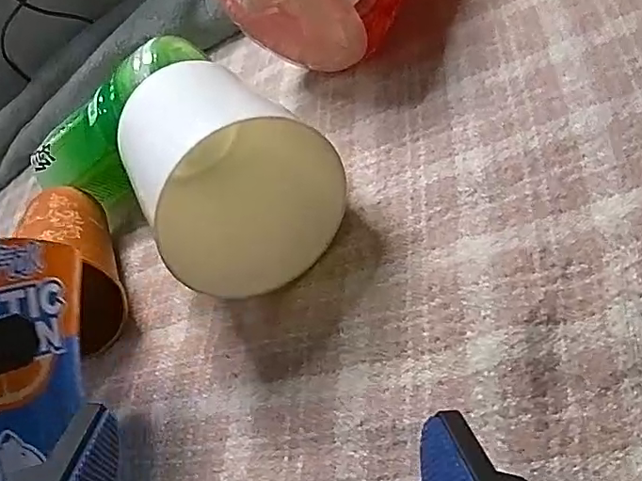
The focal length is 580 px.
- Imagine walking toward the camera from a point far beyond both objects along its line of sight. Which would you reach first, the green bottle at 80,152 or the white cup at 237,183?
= the green bottle
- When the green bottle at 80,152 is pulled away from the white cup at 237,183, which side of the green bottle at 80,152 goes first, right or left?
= left
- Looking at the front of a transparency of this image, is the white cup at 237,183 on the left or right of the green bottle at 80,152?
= right
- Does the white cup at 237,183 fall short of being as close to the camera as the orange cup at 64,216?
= no
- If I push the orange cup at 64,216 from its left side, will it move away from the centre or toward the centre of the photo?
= toward the centre
